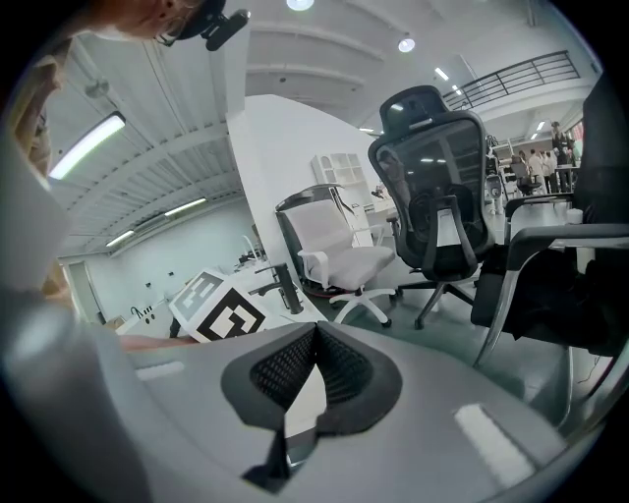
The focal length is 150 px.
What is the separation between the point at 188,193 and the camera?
2.847 metres

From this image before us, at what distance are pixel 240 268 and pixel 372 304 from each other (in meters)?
1.622

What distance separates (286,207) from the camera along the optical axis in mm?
1319

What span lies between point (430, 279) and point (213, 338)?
82.2 centimetres

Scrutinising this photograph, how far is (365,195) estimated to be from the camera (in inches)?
110.88

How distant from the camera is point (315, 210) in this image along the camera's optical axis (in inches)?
44.38

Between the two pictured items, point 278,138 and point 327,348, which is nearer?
point 327,348

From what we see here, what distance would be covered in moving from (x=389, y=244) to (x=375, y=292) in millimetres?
1824

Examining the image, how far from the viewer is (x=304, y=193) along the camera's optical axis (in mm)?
1213

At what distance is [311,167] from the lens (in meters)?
2.493

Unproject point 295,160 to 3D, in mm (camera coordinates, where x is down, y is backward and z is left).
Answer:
(-1536, -2354, 366)

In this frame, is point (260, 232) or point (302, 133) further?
point (302, 133)

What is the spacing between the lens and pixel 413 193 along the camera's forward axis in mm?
577

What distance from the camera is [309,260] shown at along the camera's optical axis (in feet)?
3.312

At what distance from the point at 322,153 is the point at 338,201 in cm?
172.9

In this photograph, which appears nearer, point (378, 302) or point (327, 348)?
point (327, 348)

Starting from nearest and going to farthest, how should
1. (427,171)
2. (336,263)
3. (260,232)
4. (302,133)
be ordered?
(427,171), (336,263), (260,232), (302,133)

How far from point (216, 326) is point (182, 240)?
5411 mm

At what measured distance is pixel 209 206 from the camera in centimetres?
381.0

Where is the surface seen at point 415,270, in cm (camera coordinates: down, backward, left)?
(13.6, -79.9, -60.2)

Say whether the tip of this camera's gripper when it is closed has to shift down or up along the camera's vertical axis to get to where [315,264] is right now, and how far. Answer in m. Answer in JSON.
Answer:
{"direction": "down", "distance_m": 0.063}

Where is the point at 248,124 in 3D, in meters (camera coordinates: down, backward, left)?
(-1.473, -1.357, 0.807)

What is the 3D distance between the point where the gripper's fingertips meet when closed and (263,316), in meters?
0.066

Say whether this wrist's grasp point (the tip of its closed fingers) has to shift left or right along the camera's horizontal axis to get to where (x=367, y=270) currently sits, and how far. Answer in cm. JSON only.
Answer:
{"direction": "right", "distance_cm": 27.0}

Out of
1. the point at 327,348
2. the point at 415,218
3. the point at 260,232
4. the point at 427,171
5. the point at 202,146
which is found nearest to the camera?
the point at 327,348

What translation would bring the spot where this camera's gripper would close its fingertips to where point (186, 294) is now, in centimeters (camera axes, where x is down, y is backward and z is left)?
(-0.5, -1.6, 12.9)

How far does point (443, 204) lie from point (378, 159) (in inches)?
13.21
